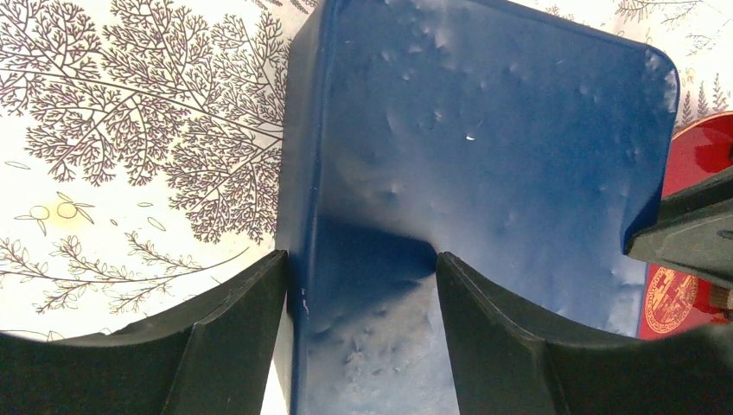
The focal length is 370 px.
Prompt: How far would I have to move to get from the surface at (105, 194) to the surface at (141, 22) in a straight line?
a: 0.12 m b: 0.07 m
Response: b

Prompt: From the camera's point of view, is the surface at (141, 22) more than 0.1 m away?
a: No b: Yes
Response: b

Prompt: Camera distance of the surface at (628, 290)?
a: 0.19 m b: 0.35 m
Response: a

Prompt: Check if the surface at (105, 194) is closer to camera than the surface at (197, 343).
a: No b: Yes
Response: a

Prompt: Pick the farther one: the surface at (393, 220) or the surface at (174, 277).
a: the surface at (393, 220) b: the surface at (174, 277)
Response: b

